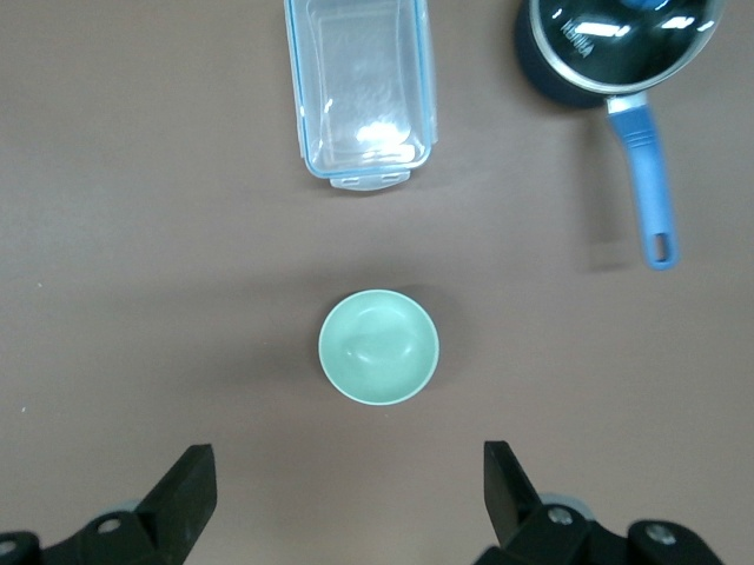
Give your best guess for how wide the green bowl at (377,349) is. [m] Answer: 0.138 m.
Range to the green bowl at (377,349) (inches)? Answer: 21.9 in.
